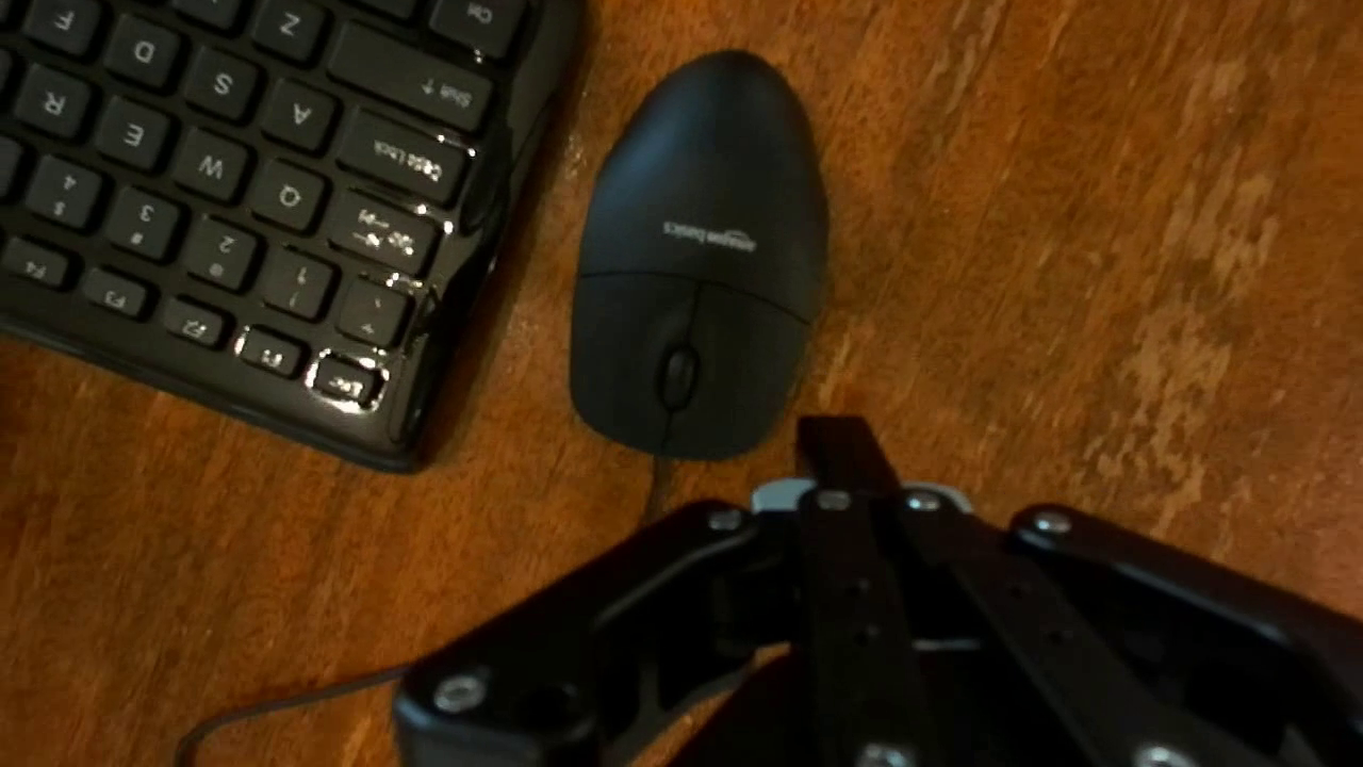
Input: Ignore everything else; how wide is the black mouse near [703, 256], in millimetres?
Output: I'd estimate 61 mm.
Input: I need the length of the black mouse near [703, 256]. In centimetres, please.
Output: I'd guess 10.4 cm.
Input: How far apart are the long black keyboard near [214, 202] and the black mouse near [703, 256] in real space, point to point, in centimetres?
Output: Best guess: 11.8 cm.
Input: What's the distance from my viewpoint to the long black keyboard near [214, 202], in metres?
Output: 0.188 m from the camera.
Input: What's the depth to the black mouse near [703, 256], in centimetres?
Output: I'd say 18.1 cm.
